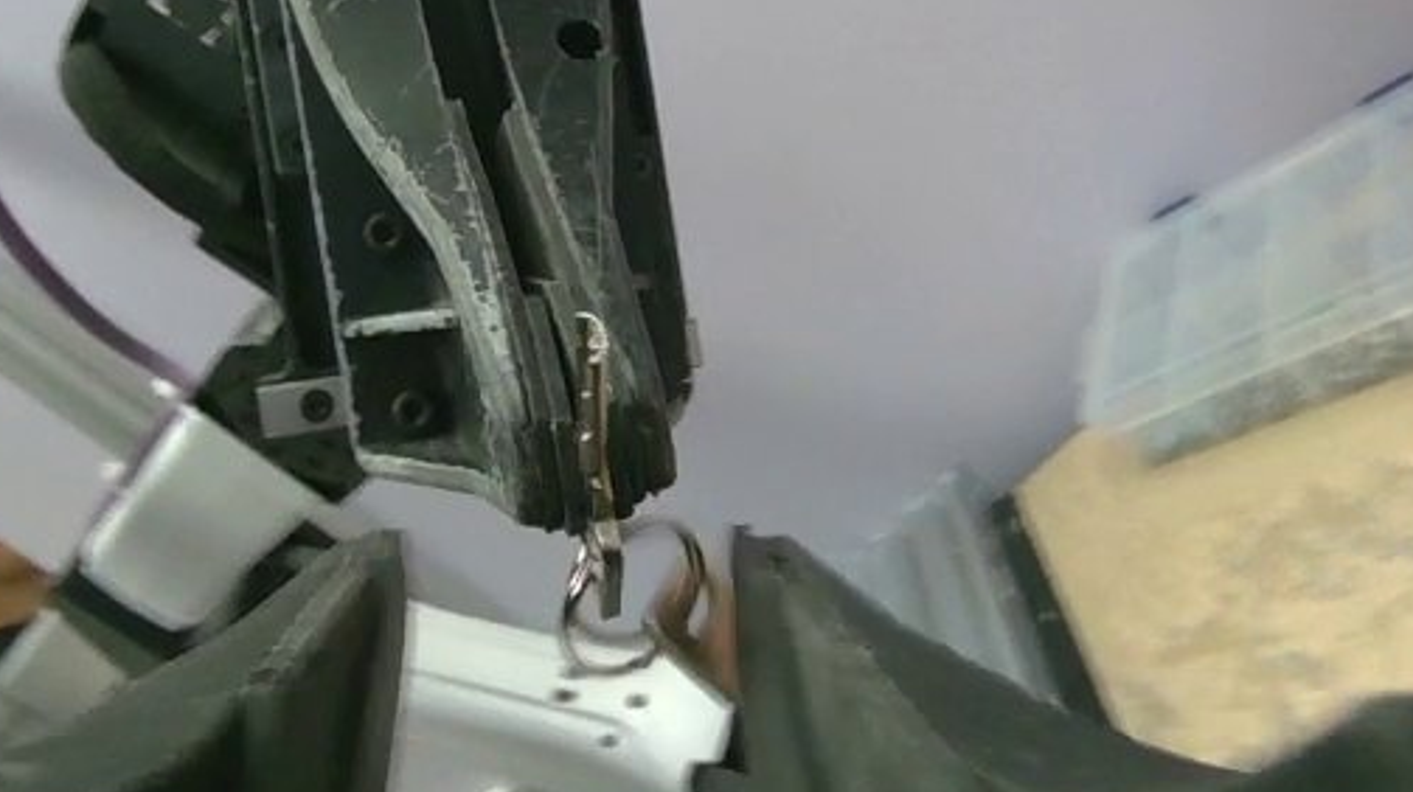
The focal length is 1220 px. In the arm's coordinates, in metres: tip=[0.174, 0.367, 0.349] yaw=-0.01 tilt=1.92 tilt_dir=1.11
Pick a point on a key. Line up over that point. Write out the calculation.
Key: at (591, 386)
Spot straight below the gripper: (571, 518)
Offset right in the image ≈ 0.015 m
Offset up in the image ≈ -0.005 m, after correcting for the viewing angle (in raw pixels, the point is above the landing spot)
Image right, in the arm's axes = (cos(yaw), sin(yaw)) = (cos(-0.01), sin(-0.01)) = (1.000, -0.010)
Image up, in the arm's axes = (-sin(yaw), cos(yaw)) = (0.010, 1.000)
Move = offset right * image right + offset up * image up = 0.015 * (1.000, -0.010) + (-0.005) * (0.010, 1.000) = (0.015, -0.005) m
Target = tip + move = (0.174, 0.367) + (0.015, -0.005) = (0.189, 0.362) m
Distance to move = sqrt(0.015^2 + (-0.005)^2) = 0.016 m
Lined up before moving (within 0.02 m)? 0.016 < 0.02, so yes
